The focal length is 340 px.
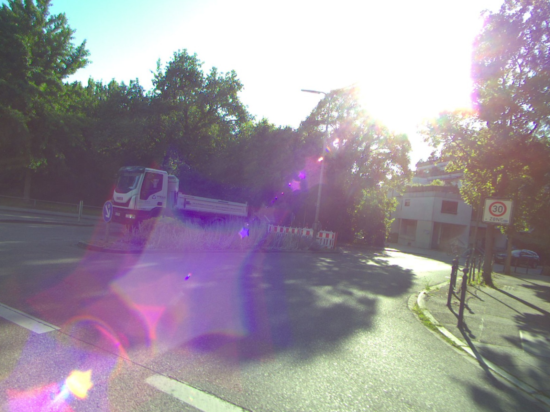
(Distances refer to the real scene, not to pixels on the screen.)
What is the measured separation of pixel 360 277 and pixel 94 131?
21887mm

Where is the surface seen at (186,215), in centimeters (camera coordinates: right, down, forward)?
(-411, 44, 1559)

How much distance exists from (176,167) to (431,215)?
98.3ft

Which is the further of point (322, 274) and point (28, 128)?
point (28, 128)

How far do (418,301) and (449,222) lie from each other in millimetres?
35844

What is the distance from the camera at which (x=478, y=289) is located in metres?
12.0

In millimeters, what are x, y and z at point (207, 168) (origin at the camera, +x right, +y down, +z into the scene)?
(-6691, -3577, 33354)

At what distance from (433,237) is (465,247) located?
11.6ft

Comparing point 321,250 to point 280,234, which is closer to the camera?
point 280,234

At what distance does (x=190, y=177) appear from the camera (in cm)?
2597

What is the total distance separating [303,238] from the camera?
1664cm

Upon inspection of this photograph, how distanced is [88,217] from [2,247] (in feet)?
49.4

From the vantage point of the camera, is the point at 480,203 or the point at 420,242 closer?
the point at 480,203

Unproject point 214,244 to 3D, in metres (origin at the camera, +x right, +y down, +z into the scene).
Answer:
(-2.17, 1.35, 12.05)

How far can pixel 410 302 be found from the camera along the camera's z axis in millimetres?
8238

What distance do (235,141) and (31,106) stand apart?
43.2 ft

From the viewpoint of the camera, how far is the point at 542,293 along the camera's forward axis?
13.2 metres

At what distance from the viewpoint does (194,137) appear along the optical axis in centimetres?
2897

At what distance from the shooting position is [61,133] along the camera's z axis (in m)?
24.8

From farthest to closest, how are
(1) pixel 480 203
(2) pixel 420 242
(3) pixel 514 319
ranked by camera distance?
(2) pixel 420 242, (1) pixel 480 203, (3) pixel 514 319

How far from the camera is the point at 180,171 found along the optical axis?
25214 millimetres

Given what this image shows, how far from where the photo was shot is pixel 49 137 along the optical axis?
26337mm

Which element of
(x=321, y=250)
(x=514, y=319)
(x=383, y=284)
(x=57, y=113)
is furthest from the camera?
(x=57, y=113)
